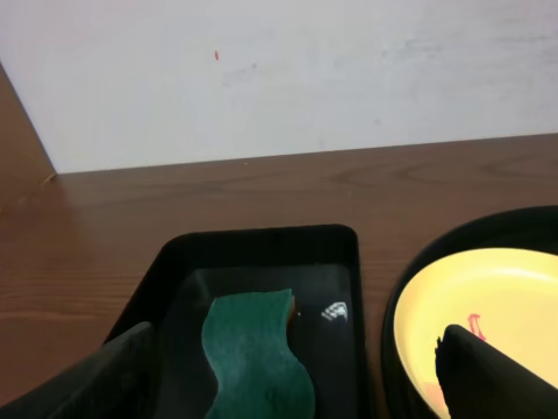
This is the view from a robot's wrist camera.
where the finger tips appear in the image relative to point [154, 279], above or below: Below
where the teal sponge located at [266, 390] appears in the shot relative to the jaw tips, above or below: Below
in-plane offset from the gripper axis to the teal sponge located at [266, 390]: Left 2 cm / down 13 cm
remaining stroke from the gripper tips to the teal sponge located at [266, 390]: 9 cm
